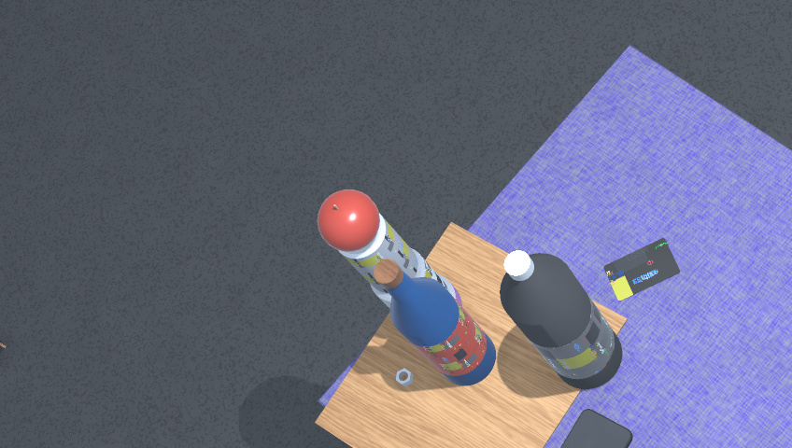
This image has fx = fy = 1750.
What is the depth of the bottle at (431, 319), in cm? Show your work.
Real span ≈ 7.3 cm
Edges: (410, 341), (453, 298)
Span in the image = √((453 - 410)² + (341 - 298)²) = 61 px
Depth = focal length · real span / span in the image = 1750 · 7.3 / 61 = 209.4 cm
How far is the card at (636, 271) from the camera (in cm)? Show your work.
Real span ≈ 8.5 cm
Edges: (611, 283), (672, 255)
Span in the image = √((672 - 611)² + (283 - 255)²) = 67 px
Depth = focal length · real span / span in the image = 1750 · 8.5 / 67 = 222.0 cm
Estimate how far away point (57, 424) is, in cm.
323.8
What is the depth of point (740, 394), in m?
2.104
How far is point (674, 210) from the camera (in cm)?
223.0
